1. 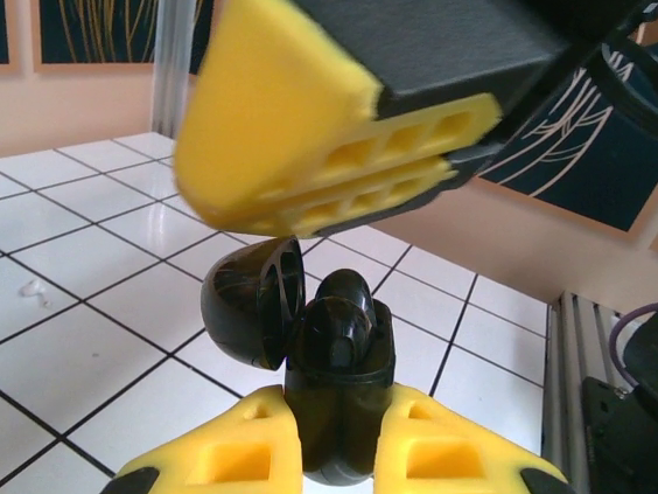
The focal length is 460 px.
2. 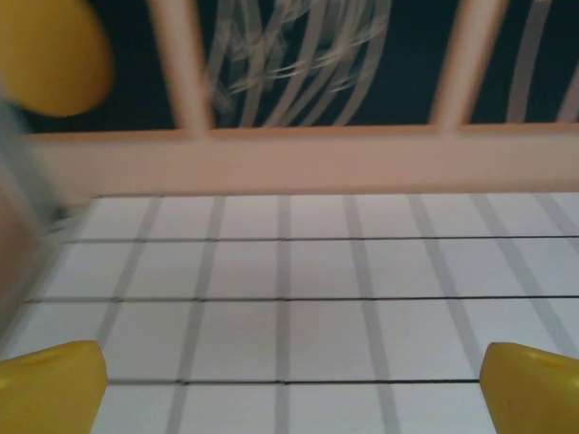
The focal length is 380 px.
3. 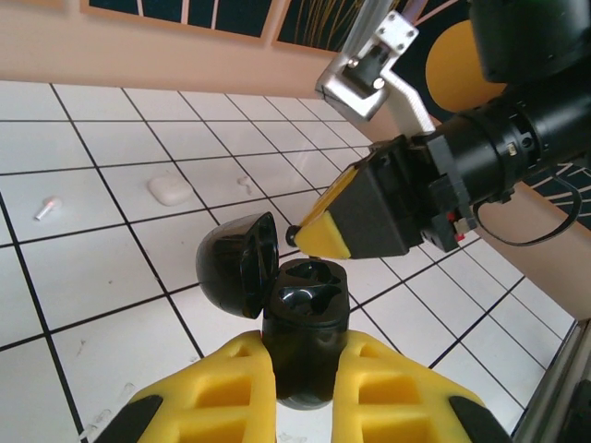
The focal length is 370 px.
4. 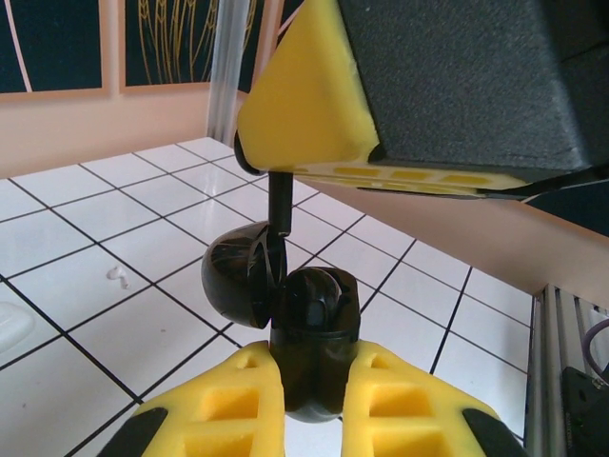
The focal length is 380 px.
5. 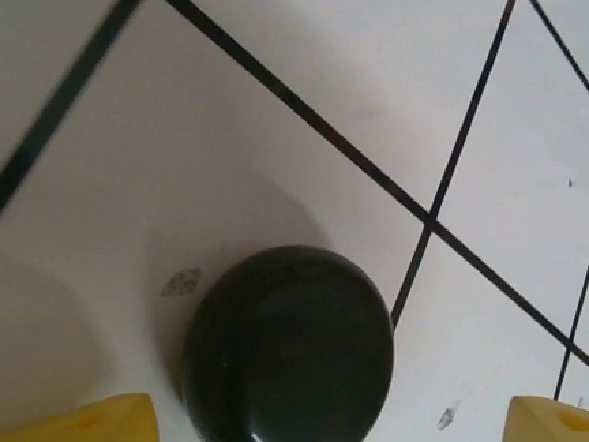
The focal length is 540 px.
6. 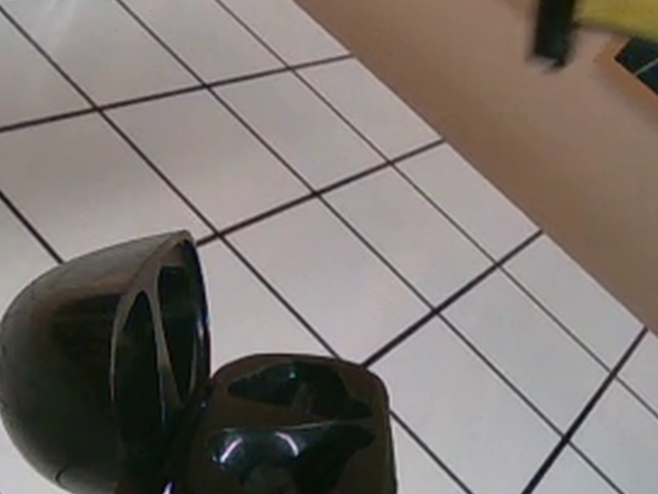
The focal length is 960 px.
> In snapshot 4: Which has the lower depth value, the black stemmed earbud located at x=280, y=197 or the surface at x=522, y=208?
black stemmed earbud located at x=280, y=197
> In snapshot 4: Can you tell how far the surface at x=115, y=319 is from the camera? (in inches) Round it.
14
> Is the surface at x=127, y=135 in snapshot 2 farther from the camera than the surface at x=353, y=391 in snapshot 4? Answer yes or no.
yes
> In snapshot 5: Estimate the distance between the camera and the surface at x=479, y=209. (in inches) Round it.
7
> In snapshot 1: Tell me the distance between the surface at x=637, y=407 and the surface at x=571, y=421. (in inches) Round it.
3
